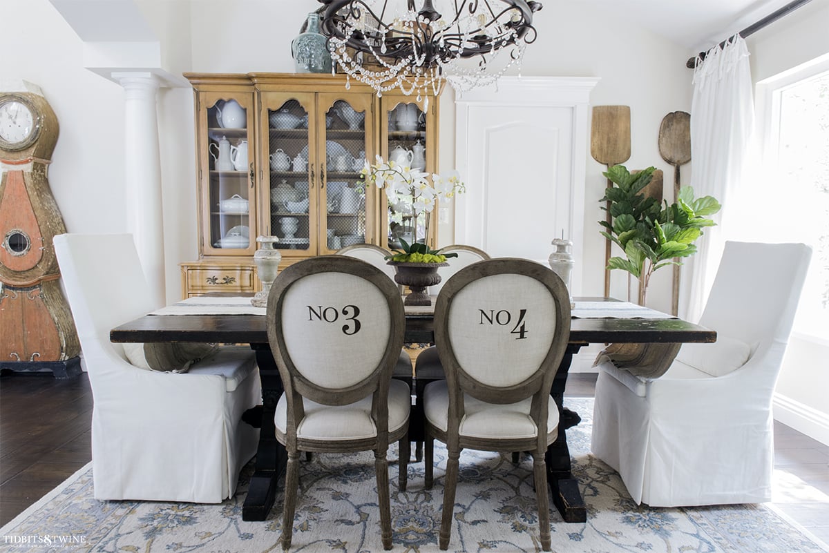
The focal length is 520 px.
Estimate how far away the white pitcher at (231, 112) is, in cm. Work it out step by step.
Endpoints: (215, 115), (246, 114)
Actual size ≈ 20.9 cm
Apparent size = √((246 − 215)² + (115 − 114)²) = 31 px
Depth = focal length × actual size ÷ apparent size = 520 × 20.9 ÷ 31 = 350.6 cm
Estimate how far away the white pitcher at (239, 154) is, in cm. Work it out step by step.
Endpoints: (241, 140), (242, 171)
Actual size ≈ 21.7 cm
Apparent size = √((242 − 241)² + (171 − 140)²) = 31 px
Depth = focal length × actual size ÷ apparent size = 520 × 21.7 ÷ 31 = 364.0 cm
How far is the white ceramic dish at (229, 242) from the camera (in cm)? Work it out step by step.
Endpoints: (213, 243), (249, 243)
Actual size ≈ 24.7 cm
Apparent size = 249 − 213 = 36 px
Depth = focal length × actual size ÷ apparent size = 520 × 24.7 ÷ 36 = 356.8 cm
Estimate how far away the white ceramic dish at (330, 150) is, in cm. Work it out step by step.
Endpoints: (302, 148), (350, 154)
Actual size ≈ 33.6 cm
Apparent size = √((350 − 302)² + (154 − 148)²) = 48 px
Depth = focal length × actual size ÷ apparent size = 520 × 33.6 ÷ 48 = 364.0 cm
